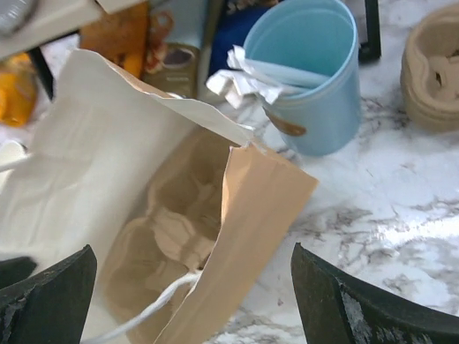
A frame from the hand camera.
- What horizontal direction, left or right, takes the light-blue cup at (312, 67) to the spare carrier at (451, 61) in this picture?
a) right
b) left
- a
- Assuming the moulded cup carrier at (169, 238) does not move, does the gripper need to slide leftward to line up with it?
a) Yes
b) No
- a
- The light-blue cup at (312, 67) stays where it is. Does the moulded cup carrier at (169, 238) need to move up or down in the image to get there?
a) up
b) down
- a
